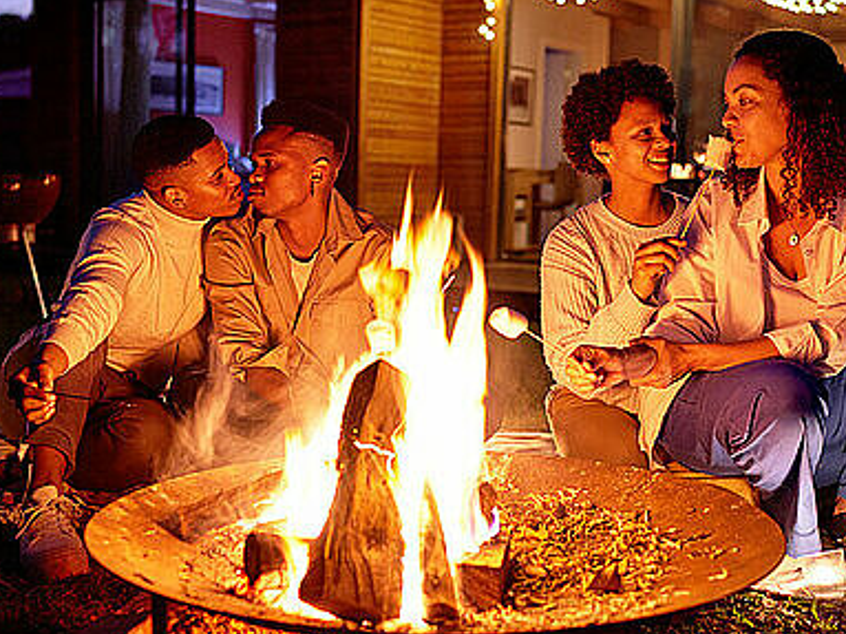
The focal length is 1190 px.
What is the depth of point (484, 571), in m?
2.119
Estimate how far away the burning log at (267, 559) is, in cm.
218.4
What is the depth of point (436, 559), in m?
2.070
